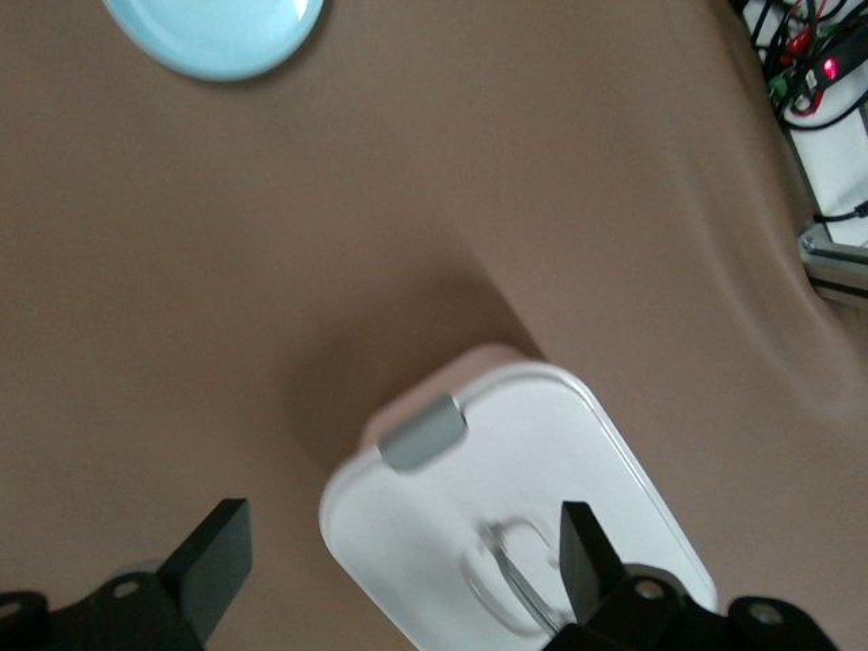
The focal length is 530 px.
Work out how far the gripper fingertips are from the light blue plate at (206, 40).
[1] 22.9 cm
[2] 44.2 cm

2

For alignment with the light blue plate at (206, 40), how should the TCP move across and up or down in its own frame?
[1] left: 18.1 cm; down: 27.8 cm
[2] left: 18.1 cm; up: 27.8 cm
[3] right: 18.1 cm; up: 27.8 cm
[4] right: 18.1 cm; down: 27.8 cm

2

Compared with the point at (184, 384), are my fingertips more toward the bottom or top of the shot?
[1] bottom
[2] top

1

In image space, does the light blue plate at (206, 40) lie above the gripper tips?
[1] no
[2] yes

2

